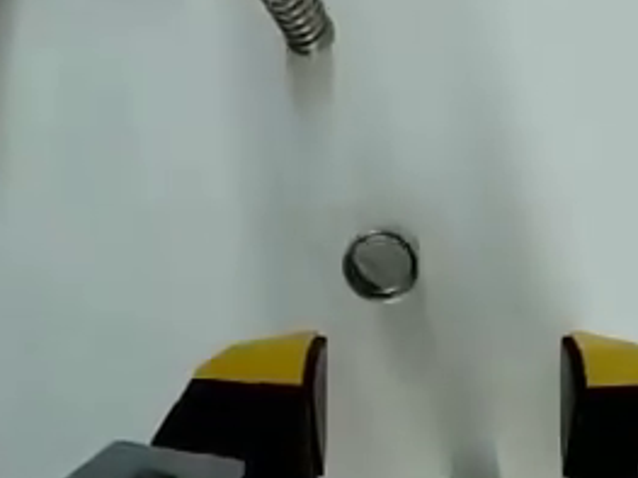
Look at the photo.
farthest of the surface at [76, 27] and the surface at [280, 6] - The surface at [76, 27].
the surface at [445, 374] camera distance - 149 mm.
depth at the surface at [445, 98] - 150 mm.
estimated depth of the surface at [83, 163] - 175 mm.
the surface at [595, 139] depth from viewpoint - 141 mm.
